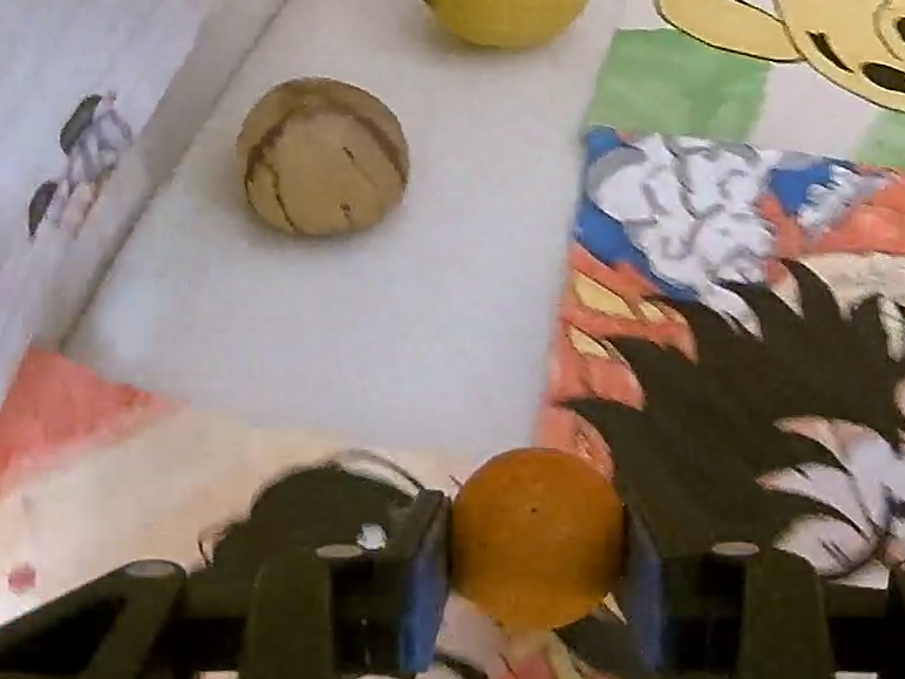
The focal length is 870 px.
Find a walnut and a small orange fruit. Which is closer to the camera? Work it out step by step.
Walnut: pixel (322, 157), depth ≈ 22.8 cm
Small orange fruit: pixel (537, 544), depth ≈ 13.3 cm
Depths: 13.3 < 22.8
Answer: small orange fruit
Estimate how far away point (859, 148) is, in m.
0.291
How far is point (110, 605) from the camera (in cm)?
8.3
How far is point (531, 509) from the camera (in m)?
0.135
